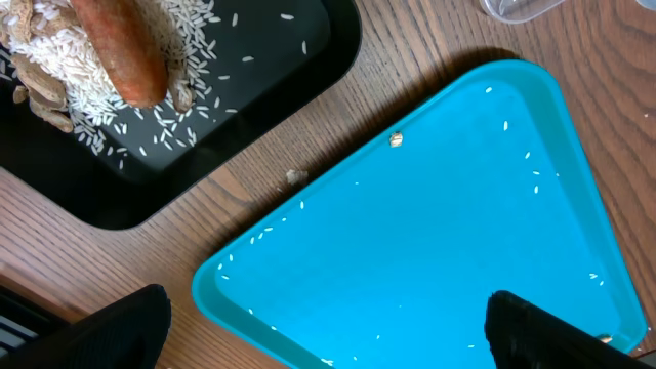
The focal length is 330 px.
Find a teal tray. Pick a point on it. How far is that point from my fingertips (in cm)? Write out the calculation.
Where the fingertips would meet: at (325, 303), depth ≈ 9.5 cm
Teal tray: at (352, 285), depth ≈ 28.9 cm
Ahead = object depth - fingertip depth = 28.9 - 9.5 = 19.4 cm
Right of the fingertips ≈ 2.1 cm
Down from the fingertips ≈ 5.3 cm
Straight-line distance = √(ahead² + right² + down²) = √(19.4² + 2.1² + 5.3²) = 20.2 cm
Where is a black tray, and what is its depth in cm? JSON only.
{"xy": [110, 196], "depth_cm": 20.6}
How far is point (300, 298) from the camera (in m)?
0.292
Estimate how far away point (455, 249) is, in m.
0.281
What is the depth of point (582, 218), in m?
0.277
